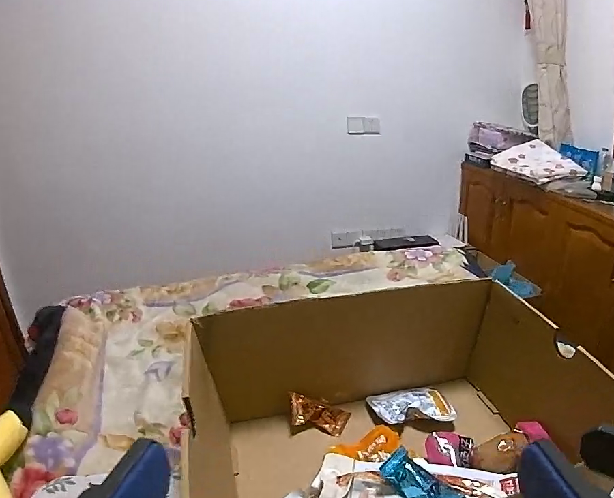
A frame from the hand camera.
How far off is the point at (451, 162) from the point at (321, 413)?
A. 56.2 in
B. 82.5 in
B
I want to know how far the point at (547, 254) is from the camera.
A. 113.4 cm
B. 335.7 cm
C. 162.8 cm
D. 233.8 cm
C
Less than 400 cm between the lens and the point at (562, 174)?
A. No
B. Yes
B
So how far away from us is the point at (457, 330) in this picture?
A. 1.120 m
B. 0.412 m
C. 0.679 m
B
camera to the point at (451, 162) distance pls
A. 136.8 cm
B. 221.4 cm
B
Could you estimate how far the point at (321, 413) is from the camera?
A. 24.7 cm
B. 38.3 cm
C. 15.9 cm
B
